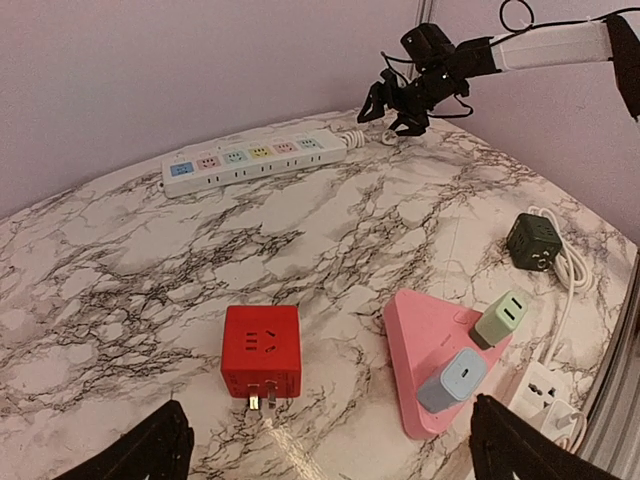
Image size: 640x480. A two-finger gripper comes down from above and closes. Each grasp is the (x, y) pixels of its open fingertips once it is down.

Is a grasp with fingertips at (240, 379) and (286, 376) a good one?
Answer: No

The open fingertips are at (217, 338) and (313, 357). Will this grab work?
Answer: Yes

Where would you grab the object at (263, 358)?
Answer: [[215, 362], [313, 363]]

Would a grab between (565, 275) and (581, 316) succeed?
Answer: No

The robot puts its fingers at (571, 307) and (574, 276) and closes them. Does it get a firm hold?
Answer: No

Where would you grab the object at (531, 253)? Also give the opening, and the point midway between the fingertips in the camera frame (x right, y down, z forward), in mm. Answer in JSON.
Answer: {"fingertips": [[544, 276], [593, 294]], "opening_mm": 90, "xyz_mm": [336, 54, 380]}

